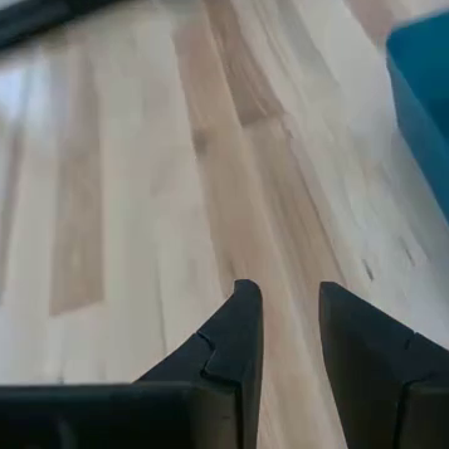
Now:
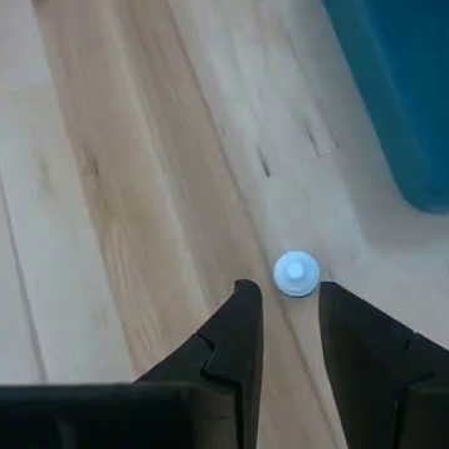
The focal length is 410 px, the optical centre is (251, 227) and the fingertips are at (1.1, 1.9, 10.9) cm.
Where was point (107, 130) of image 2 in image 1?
[243, 241]
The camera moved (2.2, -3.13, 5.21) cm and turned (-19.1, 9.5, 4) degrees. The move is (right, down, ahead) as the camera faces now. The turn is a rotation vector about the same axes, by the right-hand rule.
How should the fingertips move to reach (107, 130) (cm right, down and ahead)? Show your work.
In image 1: (243, 241)
Lens distortion: small
Without the rotation = (243, 241) rotated by (19.1, -9.5, -4) degrees = (168, 102)
Parallax in x = 168 - 107 = 61 px
Pixels from centre = 168 - 251 = -83 px
Depth = (focal length · move right - pixels from centre · move ahead) / parallax = (410 · 2.2 - (-83) · 5.21) / 61 = (902 - (-432.43)) / 61 = 1334.43 / 61 = 21.9 cm
Right of the camera = (x - centre x) · depth / focal length = (107 - 251) · 21.9 / 410 = -7.7 cm
Down from the camera = (y - centre y) · depth / focal length = (130 - 227) · 21.9 / 410 = -5.2 cm
Offset = (right, down, depth) - fingertips = (-7.7, -5.2, 21.9) - (1.1, 1.9, 10.9) = (-8.8, -7.1, 11.0) cm
Between the fingers? no
